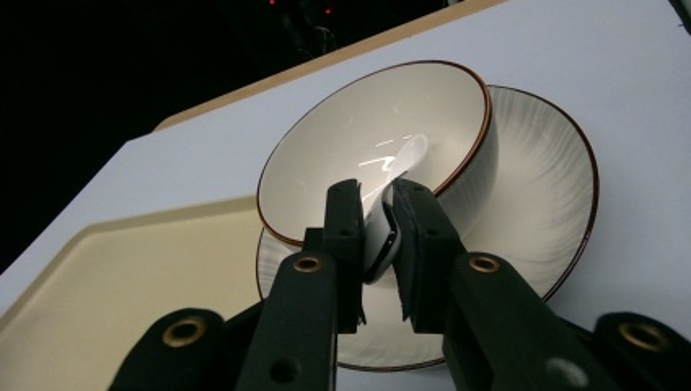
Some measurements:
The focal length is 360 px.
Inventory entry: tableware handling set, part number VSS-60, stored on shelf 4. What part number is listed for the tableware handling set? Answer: VSS-60
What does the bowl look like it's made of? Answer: Glazed ceramic
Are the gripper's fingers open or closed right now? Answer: The gripper is closed around the handle of a white spoon.
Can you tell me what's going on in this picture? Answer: A black gripper holds a white spoon over a brown-rimmed white bowl sitting on a plate, with a beige tray beside it on a white table.
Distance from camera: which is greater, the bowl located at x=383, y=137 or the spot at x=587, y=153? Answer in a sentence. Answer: The bowl located at x=383, y=137 is more distant.
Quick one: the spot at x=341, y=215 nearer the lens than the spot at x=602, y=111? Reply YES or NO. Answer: YES.
